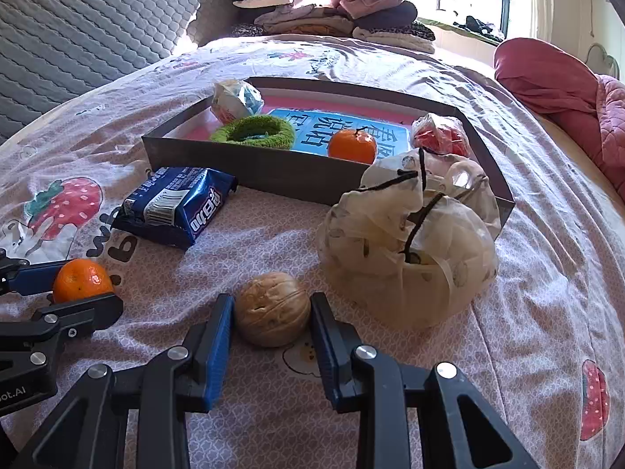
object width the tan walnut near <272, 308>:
3 cm
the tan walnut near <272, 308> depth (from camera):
10 cm
